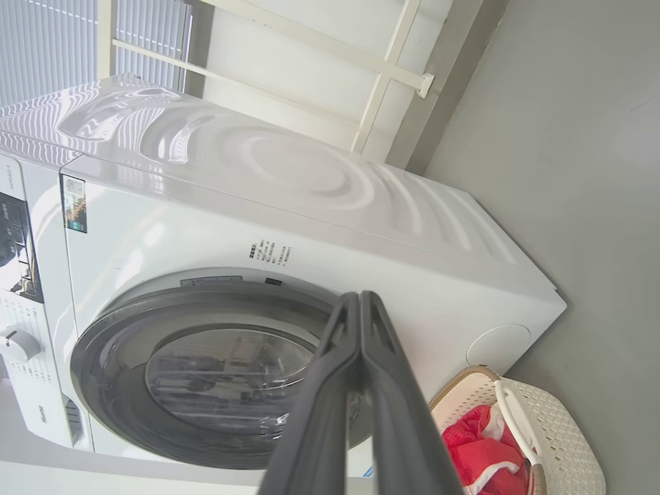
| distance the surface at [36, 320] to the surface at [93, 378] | 11.1 cm |
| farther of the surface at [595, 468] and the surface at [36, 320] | The surface at [36, 320] |
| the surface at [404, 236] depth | 51.2 cm |
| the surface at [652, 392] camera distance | 38.6 cm |
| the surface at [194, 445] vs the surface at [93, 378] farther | The surface at [194, 445] |
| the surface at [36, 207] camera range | 39.4 cm |
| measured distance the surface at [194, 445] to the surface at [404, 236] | 55.2 cm |
